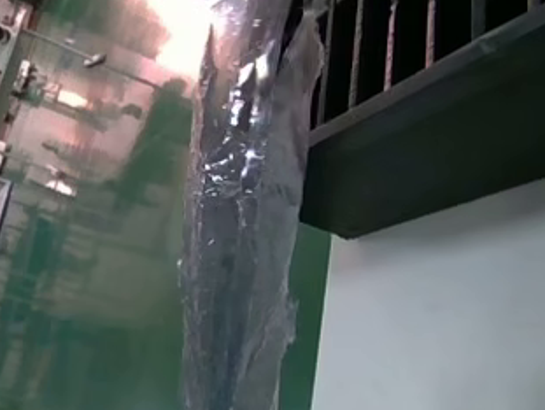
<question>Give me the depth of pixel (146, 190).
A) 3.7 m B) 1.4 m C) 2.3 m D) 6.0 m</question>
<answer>A)</answer>
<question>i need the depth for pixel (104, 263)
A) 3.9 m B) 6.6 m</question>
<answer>A)</answer>
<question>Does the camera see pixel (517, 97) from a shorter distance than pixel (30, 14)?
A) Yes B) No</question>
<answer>A)</answer>
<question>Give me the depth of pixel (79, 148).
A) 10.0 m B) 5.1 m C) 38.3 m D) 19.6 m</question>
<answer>B)</answer>
